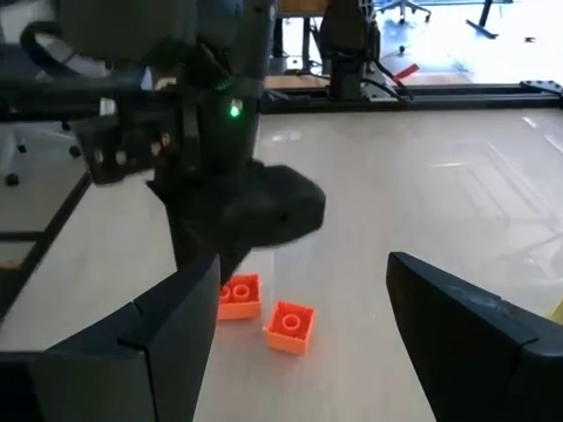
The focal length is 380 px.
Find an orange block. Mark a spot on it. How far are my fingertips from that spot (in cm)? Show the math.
Where the fingertips would meet: pixel (314, 272), depth ≈ 10.9 cm
Orange block: pixel (291, 322), depth ≈ 29.7 cm
Forward = object depth - fingertip depth = 29.7 - 10.9 = 18.8 cm
Right of the fingertips ≈ 0.1 cm
Down from the fingertips ≈ 7.1 cm
Distance = √(forward² + right² + down²) = √(18.8² + 0.1² + 7.1²) = 20.1 cm
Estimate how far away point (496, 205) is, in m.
0.436
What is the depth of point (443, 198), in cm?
44.9
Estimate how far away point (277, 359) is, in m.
0.294
